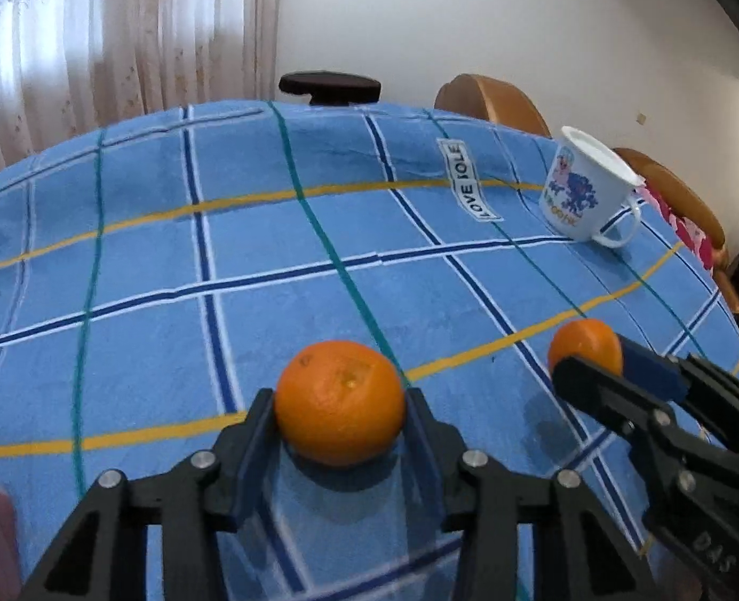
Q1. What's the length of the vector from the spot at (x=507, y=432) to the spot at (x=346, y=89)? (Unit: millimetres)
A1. 1905

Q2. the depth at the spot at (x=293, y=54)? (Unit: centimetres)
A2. 177.0

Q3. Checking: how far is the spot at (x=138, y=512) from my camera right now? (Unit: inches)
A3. 2.1

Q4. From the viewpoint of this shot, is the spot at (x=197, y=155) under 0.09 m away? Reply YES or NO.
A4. NO

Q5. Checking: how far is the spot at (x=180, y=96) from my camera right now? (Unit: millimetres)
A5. 1076

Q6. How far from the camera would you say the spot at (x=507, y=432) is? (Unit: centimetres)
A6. 13.6

